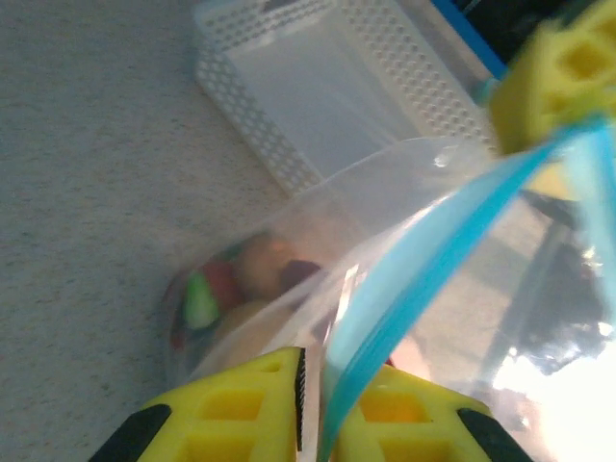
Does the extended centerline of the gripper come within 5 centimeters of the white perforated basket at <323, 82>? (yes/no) Yes
